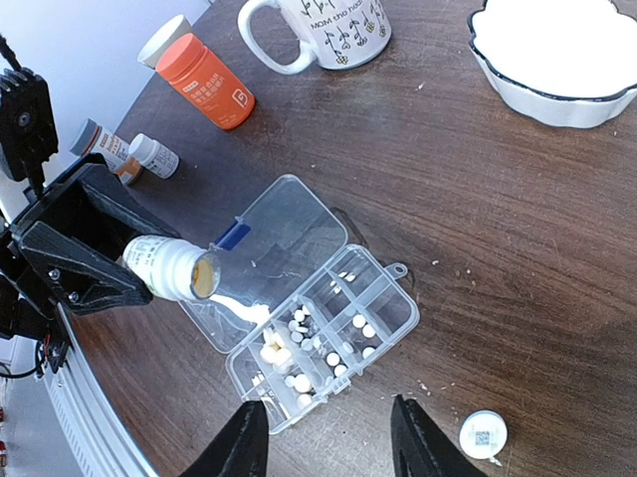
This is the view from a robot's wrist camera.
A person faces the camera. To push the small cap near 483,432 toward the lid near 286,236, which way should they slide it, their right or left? right
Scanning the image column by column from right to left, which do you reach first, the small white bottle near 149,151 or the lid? the lid
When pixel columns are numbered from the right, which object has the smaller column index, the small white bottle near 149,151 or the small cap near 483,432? the small cap
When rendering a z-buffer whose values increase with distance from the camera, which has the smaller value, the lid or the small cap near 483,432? the small cap
